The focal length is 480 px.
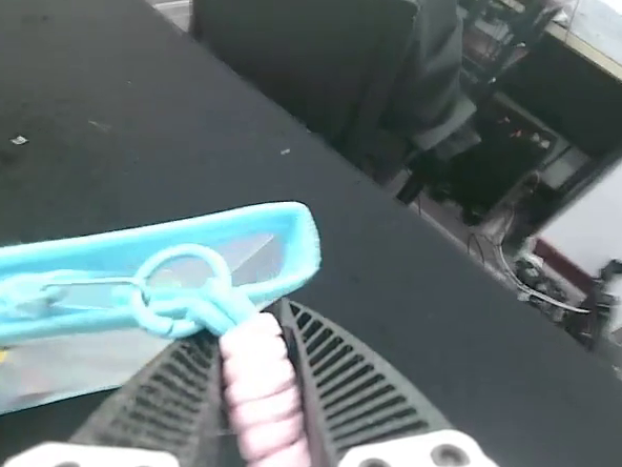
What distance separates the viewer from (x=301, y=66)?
67.3cm

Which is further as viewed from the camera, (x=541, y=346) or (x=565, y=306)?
(x=565, y=306)

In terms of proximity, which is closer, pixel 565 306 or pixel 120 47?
pixel 120 47

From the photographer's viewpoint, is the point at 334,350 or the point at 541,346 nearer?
the point at 334,350

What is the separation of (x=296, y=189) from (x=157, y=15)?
29.5cm

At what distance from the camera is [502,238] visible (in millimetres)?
1509

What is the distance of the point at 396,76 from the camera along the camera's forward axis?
670mm

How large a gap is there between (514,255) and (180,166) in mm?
1282

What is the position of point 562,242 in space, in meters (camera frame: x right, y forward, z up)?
(0.749, 1.443, -0.026)

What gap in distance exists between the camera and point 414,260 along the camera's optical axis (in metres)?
0.460

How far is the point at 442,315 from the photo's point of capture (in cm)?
43.0

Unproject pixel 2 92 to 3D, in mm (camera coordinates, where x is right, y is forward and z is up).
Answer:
(-273, 415, 125)

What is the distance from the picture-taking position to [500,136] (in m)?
1.332

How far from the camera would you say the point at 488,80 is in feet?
3.422

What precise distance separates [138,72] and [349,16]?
260 millimetres

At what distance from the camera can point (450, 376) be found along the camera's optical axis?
39.4 cm

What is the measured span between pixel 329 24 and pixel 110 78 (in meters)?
0.278
